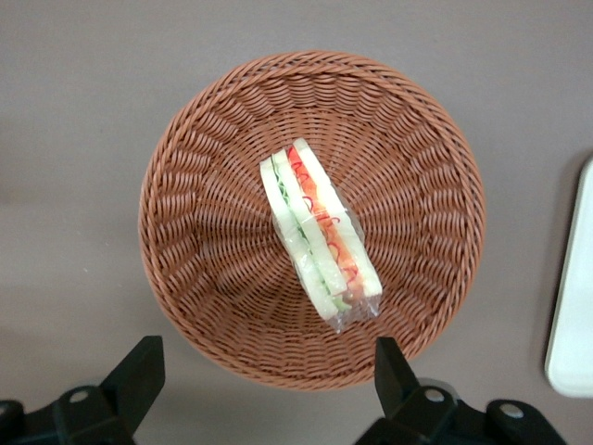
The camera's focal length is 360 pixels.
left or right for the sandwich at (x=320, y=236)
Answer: Right.
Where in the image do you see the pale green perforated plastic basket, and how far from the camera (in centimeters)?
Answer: Can't see any pale green perforated plastic basket.
